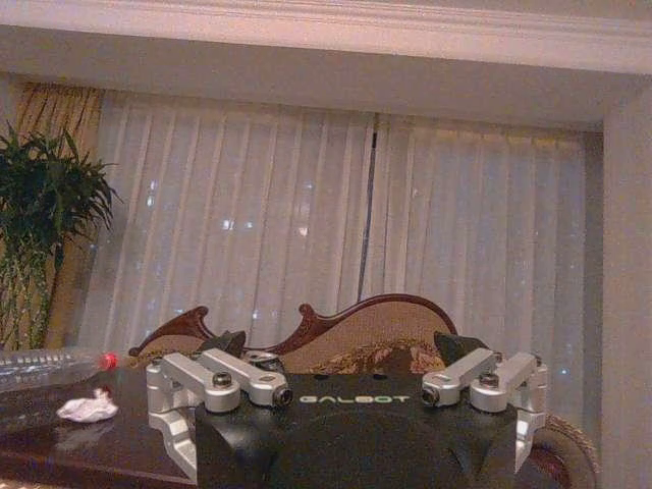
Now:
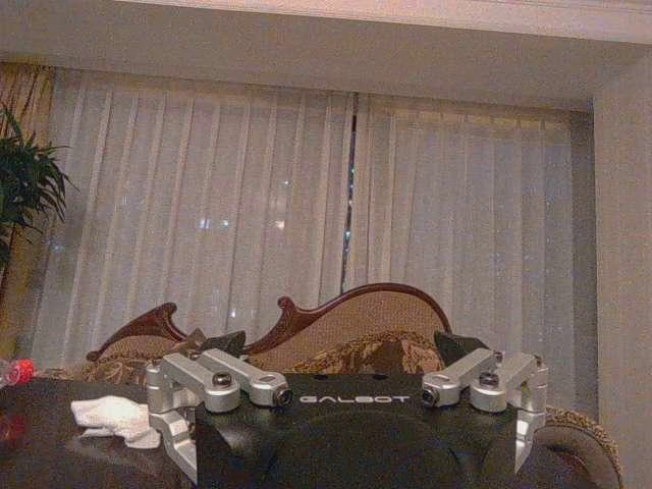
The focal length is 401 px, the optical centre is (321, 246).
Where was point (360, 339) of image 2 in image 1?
[372, 345]
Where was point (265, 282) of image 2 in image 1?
[288, 289]
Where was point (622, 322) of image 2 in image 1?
[625, 337]
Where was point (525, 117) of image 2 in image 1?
[538, 137]
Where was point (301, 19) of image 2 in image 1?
[325, 52]
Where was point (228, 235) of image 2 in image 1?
[255, 245]
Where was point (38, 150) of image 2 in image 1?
[90, 167]
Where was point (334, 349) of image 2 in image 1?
[349, 354]
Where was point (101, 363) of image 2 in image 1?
[143, 358]
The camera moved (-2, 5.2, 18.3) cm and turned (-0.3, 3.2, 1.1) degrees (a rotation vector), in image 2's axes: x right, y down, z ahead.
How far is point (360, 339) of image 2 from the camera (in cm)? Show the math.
Match in image 1: (372, 345)
Lens distortion: small
With the camera's turn undone = (372, 345) rotated by (0.3, -3.2, -1.1) degrees = (351, 341)
Parallax in x = 351 - 360 = -9 px, too small to triangulate
Depth by eye ≈ 167.8 cm
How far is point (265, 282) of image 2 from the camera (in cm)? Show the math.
Match in image 1: (288, 289)
Lens distortion: small
With the camera's turn undone = (288, 289) rotated by (0.3, -3.2, -1.1) degrees = (266, 288)
Parallax in y = 288 - 282 = 6 px, too small to triangulate
Depth by eye ≈ 255.8 cm
